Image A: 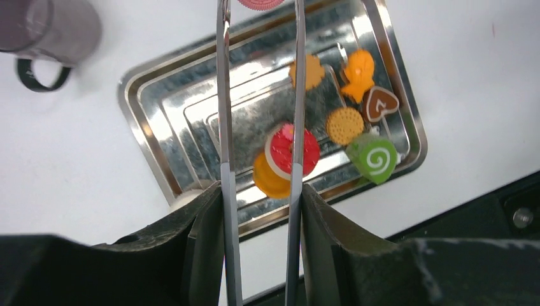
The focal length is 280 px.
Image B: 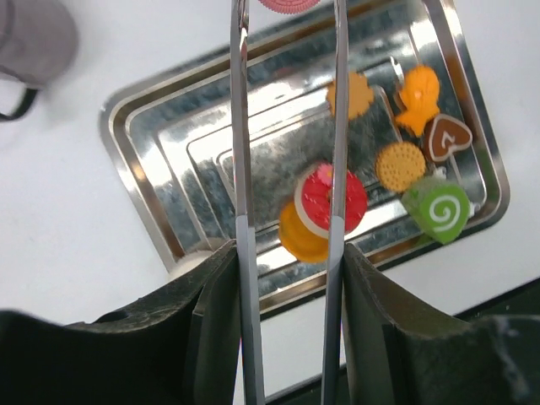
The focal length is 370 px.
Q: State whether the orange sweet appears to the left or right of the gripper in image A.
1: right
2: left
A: 1
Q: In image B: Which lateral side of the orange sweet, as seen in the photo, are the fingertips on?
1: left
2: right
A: 1
